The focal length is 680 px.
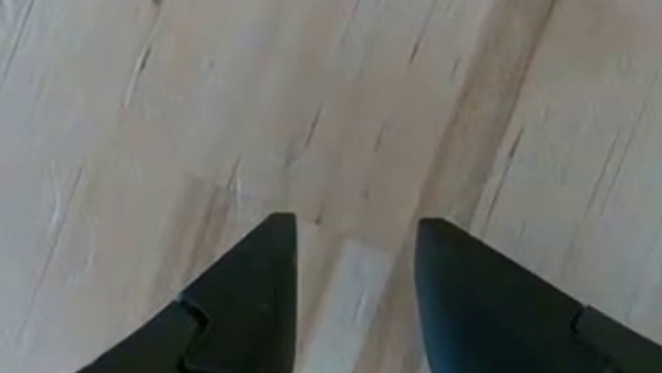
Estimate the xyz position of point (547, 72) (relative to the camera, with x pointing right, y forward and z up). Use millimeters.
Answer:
(38, 121, 20)

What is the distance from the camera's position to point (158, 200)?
0.408 ft

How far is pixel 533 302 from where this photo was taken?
7.8 centimetres

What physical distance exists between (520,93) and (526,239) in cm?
2.6

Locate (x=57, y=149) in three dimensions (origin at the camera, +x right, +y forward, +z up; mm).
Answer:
(-51, 125, 7)

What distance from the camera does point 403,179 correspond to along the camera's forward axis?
0.402 ft

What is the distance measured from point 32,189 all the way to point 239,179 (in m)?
0.039

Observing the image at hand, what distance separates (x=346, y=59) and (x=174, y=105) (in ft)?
0.107

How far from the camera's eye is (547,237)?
0.401 ft

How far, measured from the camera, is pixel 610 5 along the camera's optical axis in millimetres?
119

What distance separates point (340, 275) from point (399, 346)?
0.016 m

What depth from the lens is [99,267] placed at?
12.6cm

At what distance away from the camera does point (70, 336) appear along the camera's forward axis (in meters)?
0.126

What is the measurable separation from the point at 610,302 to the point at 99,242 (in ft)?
0.304

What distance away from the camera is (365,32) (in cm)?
12.1

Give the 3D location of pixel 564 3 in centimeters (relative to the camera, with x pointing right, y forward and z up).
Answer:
(4.1, 12.0, 3.3)

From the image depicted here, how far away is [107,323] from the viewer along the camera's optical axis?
0.126 m

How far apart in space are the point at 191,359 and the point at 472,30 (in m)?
0.082
